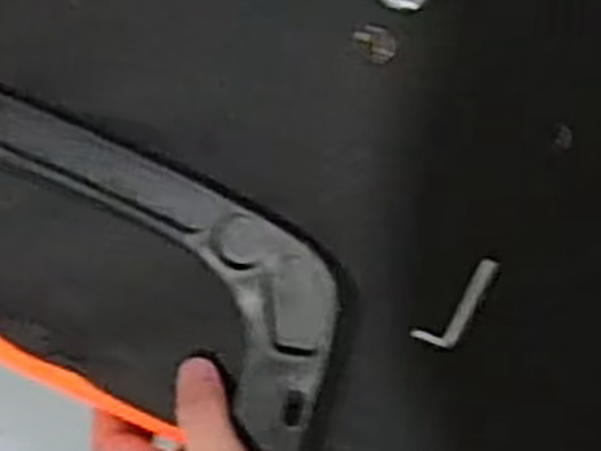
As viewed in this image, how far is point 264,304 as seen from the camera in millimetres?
411

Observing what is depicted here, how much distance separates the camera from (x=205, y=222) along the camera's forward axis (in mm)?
415

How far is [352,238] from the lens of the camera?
0.424 m

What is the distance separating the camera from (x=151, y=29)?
1.366 ft

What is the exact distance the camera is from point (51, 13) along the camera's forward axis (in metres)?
0.410

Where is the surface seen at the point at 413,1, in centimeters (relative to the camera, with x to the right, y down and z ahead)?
(4.5, -8.8, 39.0)

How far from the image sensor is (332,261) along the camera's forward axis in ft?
1.360

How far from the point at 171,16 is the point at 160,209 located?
0.080 m

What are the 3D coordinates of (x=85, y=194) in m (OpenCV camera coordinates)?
(-0.088, -0.013, 0.420)

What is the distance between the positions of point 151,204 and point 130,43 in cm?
6.7

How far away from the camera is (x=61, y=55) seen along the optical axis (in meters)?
0.413

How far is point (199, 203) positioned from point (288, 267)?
0.150 ft

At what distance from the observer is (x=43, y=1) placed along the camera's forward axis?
1.340 ft

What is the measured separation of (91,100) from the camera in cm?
41.7

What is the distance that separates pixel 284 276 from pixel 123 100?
0.098 metres

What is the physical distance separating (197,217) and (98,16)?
9.1cm

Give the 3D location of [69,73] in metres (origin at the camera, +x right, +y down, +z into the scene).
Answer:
(-0.093, -0.062, 0.414)

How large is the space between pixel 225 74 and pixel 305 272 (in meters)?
0.089
